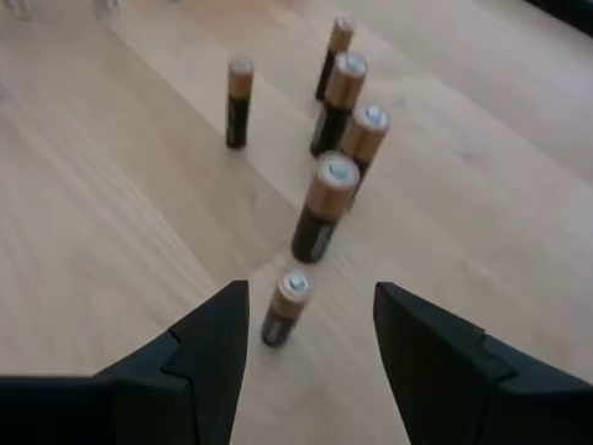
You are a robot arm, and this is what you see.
For the spot at column 194, row 173 and the spot at column 297, row 109, which is farther from the camera?
[1] the spot at column 194, row 173 [2] the spot at column 297, row 109
[2] the spot at column 297, row 109
What depth does the camera see the spot at column 439, row 388 at?
[1] 2 centimeters [2] 7 centimeters [3] 4 centimeters
[2] 7 centimeters
What's the distance from my viewpoint to the spot at column 29, row 147?
[1] 37 centimeters [2] 17 centimeters
[2] 17 centimeters
Estimate the true distance between the spot at column 194, row 173 and the spot at column 29, row 147.
[1] 3 centimeters [2] 15 centimeters [3] 7 centimeters [4] 2 centimeters
[3] 7 centimeters
